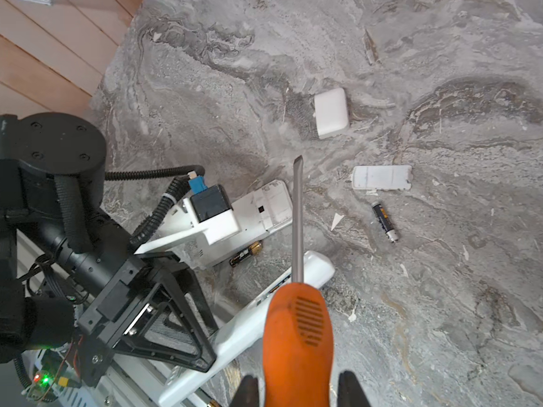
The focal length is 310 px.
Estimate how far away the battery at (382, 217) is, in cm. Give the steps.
True size: about 4.2 cm
Edge pixels: (375, 202), (395, 242)
Size in the image = sqrt((395 - 375)^2 + (242 - 202)^2) = 45 px
Distance = focal length * true size / size in the image = 310 * 4.2 / 45 = 28.9 cm
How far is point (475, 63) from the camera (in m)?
0.32
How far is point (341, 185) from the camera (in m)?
0.35
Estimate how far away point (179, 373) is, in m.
0.29
